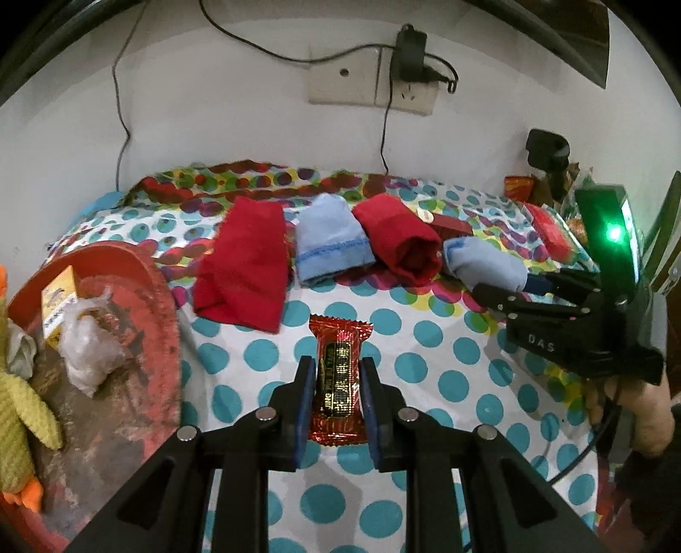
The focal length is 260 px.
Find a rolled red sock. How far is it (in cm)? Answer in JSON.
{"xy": [399, 243], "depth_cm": 18.5}
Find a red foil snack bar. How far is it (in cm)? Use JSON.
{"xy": [339, 374], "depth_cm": 10.4}
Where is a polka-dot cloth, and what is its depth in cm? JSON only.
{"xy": [447, 383], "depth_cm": 16.0}
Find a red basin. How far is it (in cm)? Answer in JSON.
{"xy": [141, 297], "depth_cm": 18.5}
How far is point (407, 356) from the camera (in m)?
0.174
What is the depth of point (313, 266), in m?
0.201
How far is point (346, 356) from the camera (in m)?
0.110
